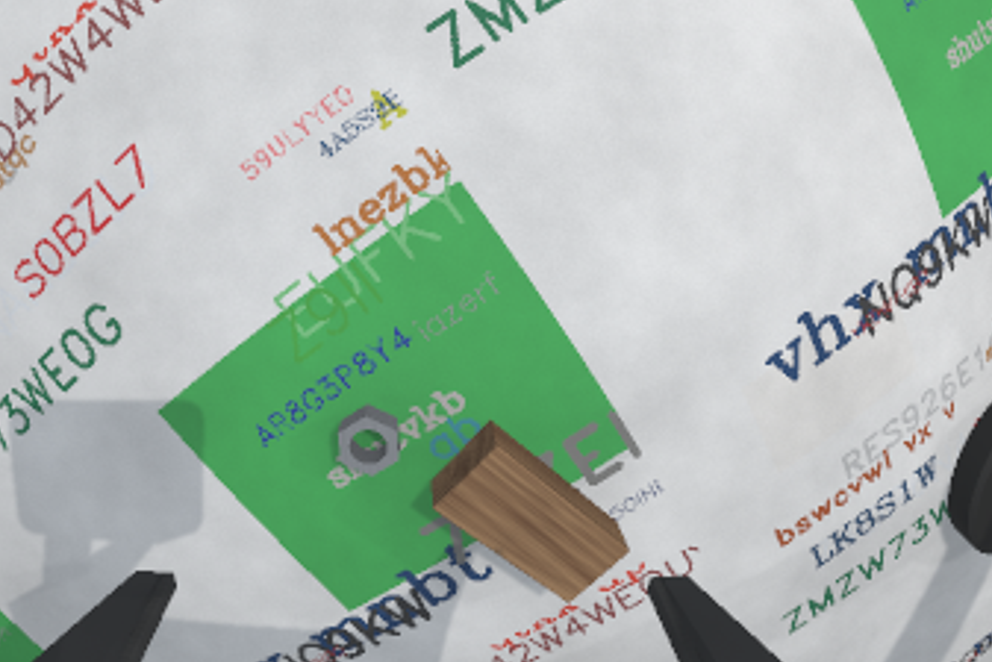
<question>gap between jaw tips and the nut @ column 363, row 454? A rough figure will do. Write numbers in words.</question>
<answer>Nine centimetres</answer>
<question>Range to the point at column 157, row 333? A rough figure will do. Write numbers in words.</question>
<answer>Twenty-one centimetres</answer>
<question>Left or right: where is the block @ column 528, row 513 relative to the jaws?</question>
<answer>Right</answer>
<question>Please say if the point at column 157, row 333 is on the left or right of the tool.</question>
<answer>Left</answer>
